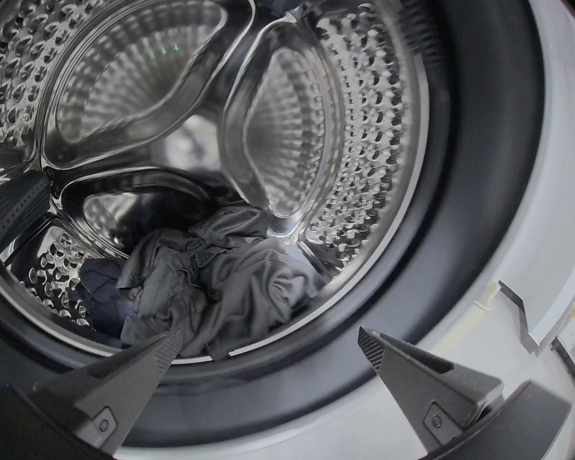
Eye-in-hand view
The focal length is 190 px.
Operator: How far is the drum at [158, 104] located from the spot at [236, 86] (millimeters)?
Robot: 104
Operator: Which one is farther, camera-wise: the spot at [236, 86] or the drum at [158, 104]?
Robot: spot at [236, 86]
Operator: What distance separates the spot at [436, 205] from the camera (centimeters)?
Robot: 11
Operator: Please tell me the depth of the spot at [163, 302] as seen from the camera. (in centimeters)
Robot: 15
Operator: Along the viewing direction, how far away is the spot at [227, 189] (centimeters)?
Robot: 28
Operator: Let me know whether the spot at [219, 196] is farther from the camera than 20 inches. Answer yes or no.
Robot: No.
